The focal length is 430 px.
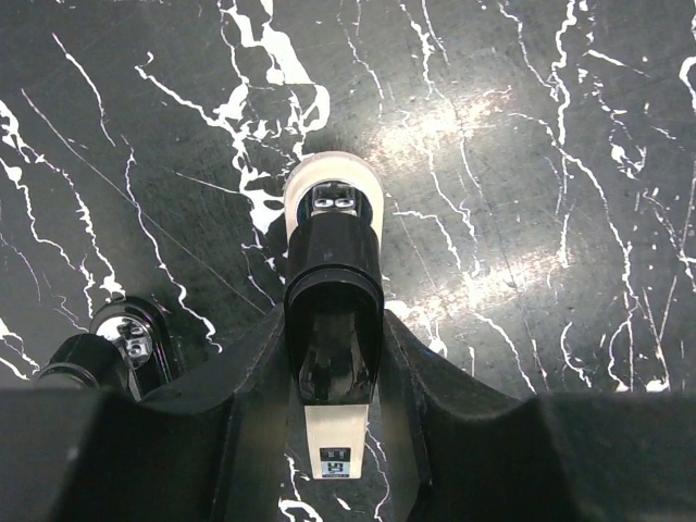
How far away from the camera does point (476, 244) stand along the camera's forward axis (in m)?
0.215

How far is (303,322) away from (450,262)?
11.9 centimetres

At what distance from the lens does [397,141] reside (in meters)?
0.204

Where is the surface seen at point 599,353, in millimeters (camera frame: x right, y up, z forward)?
(140, -48, 228)

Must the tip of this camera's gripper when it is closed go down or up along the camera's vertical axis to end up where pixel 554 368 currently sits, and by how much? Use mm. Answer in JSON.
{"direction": "down", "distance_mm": 38}

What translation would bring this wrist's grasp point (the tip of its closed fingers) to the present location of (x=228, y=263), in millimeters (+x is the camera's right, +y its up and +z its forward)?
(-54, 19, 66)

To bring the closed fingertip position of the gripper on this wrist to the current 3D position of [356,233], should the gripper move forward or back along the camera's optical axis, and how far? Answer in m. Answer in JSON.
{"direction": "back", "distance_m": 0.021}

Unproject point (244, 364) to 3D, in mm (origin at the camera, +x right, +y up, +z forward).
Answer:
(-20, -21, 90)

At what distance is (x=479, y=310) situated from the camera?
222 mm

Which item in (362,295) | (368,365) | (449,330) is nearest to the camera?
(368,365)

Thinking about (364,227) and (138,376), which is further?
(138,376)

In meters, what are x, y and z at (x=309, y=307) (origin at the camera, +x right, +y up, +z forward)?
(-0.008, -0.012, 0.118)

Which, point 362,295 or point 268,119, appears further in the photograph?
point 268,119

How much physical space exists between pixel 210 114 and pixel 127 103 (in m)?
0.039

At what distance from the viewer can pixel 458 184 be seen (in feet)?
0.683

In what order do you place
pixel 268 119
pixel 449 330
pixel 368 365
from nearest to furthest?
1. pixel 368 365
2. pixel 268 119
3. pixel 449 330

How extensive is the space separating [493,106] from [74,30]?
0.646ft

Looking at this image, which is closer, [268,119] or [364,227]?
[364,227]

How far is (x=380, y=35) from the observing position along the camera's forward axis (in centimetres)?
19.4

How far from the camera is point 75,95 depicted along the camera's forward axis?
7.79 inches

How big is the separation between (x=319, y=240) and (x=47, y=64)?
0.559 feet

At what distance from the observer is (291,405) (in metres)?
0.070

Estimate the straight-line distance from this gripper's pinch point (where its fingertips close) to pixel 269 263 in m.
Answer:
0.077

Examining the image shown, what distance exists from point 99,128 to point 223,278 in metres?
0.092

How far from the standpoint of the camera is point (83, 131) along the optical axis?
0.661 feet

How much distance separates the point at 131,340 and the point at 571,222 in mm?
228

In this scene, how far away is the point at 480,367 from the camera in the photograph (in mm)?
228
